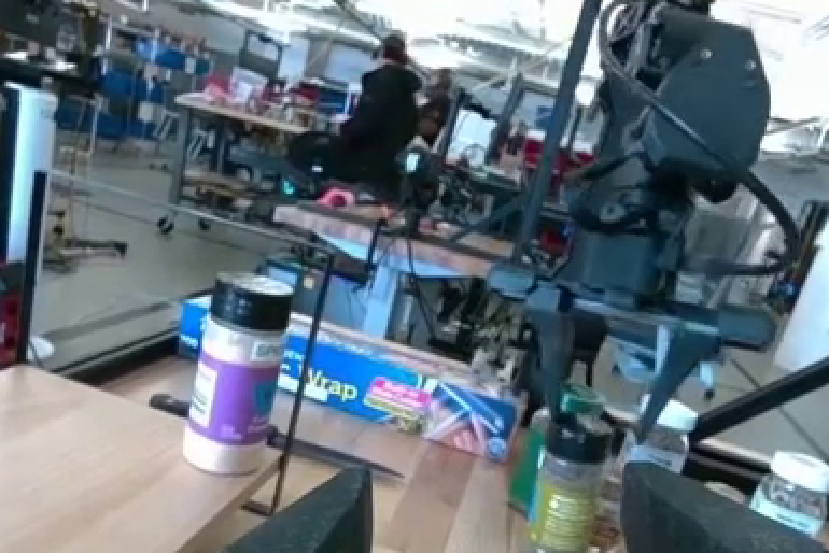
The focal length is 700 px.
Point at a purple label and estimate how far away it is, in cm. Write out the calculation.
Position in the image: (233, 388)
Edge pixels: (192, 392), (270, 408)
Size in pixels = sqrt((270 - 192)^2 + (408 - 392)^2) = 80 px
Physical size ≈ 4.4 cm
Distance from the camera = focal length * physical size / size in pixels = 700 * 4.4 / 80 = 38.5 cm
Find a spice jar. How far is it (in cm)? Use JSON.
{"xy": [793, 493], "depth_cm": 49.6}
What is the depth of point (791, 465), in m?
0.507
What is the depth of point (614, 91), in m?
0.436
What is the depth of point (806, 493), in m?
0.494
